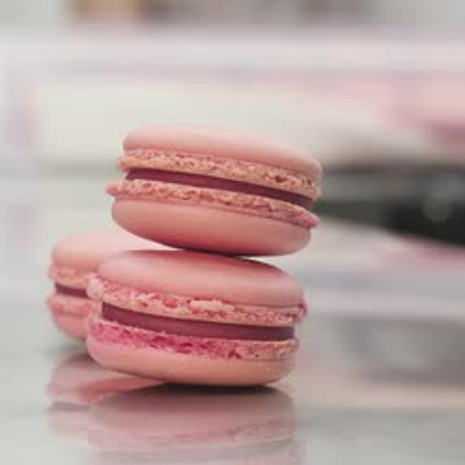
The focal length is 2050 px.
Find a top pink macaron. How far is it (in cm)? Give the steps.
Pixel: (215, 191)
Opposite edges: (112, 183), (312, 204)
Size in the image = √((312 - 112)² + (204 - 183)²) = 201 px
Real size ≈ 4.4 cm
Depth = focal length · real size / size in the image = 2050 · 4.4 / 201 = 44.9 cm
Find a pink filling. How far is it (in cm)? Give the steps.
Pixel: (219, 185)
Opposite edges: (129, 172), (312, 200)
Size in the image = √((312 - 129)² + (200 - 172)²) = 185 px
Real size ≈ 4.1 cm
Depth = focal length · real size / size in the image = 2050 · 4.1 / 185 = 45.4 cm
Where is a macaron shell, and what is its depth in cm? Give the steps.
Pixel: (204, 277)
Opposite edges: (101, 266), (303, 292)
Size in the image = √((303 - 101)² + (292 - 266)²) = 204 px
Real size ≈ 4.4 cm
Depth = focal length · real size / size in the image = 2050 · 4.4 / 204 = 44.2 cm
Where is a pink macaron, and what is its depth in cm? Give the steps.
Pixel: (195, 318)
Opposite edges: (92, 309), (297, 324)
Size in the image = √((297 - 92)² + (324 - 309)²) = 206 px
Real size ≈ 4.4 cm
Depth = focal length · real size / size in the image = 2050 · 4.4 / 206 = 43.8 cm
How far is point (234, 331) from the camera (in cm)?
43.9
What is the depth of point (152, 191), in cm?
45.0
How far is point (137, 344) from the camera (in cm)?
43.9
